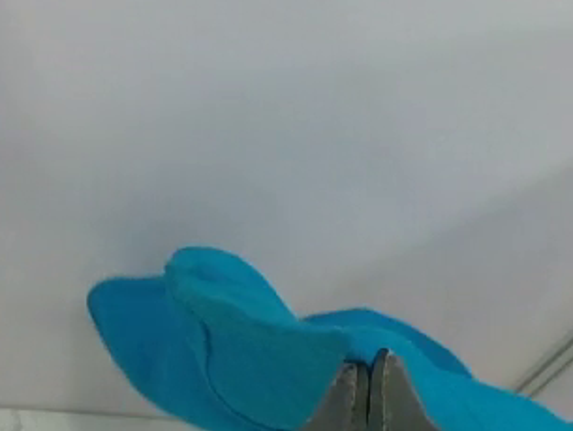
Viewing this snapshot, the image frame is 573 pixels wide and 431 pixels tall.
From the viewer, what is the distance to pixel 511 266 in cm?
86.9

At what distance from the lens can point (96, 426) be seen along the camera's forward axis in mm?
843

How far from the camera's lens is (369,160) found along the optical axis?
0.700m

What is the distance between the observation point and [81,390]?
0.818 m

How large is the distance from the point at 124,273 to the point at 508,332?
0.523 m

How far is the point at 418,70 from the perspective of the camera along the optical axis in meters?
0.645

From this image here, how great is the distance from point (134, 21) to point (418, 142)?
11.08 inches

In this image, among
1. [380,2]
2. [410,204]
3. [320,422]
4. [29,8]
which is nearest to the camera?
[320,422]

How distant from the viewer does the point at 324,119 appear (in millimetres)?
655

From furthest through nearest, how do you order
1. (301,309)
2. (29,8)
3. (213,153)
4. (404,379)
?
(301,309)
(213,153)
(29,8)
(404,379)

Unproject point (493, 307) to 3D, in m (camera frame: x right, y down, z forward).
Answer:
(0.265, 0.118, 0.915)

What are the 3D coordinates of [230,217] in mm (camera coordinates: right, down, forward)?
(-51, 3, 706)

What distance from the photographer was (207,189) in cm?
67.7

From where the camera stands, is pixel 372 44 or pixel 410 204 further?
pixel 410 204

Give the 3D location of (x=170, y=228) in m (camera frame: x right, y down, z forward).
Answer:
(-0.105, 0.014, 0.697)

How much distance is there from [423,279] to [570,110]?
0.821 feet

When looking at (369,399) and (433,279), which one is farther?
(433,279)

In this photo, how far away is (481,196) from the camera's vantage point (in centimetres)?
77.2

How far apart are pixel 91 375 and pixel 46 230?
212 mm

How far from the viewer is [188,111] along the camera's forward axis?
619 millimetres

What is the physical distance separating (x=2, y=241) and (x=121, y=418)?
11.75 inches

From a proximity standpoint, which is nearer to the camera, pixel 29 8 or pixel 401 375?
pixel 401 375

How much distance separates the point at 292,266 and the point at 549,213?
11.99 inches
